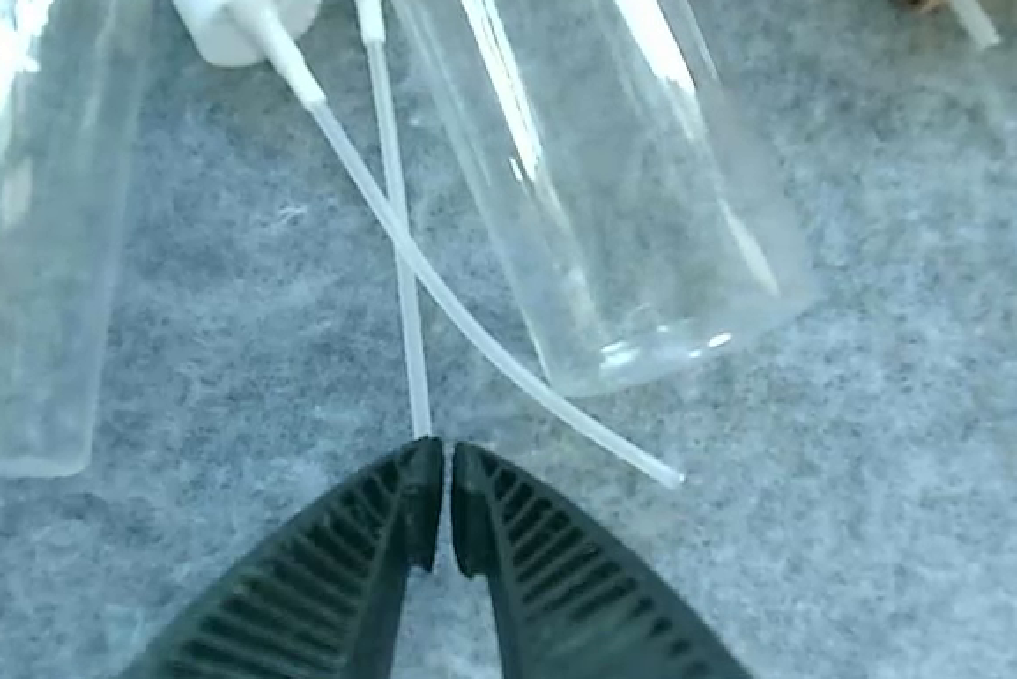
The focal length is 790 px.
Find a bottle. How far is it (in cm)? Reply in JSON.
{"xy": [638, 217], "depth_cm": 14.2}
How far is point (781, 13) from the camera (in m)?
0.15
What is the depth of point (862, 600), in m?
0.13
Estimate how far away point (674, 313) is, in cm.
14.0
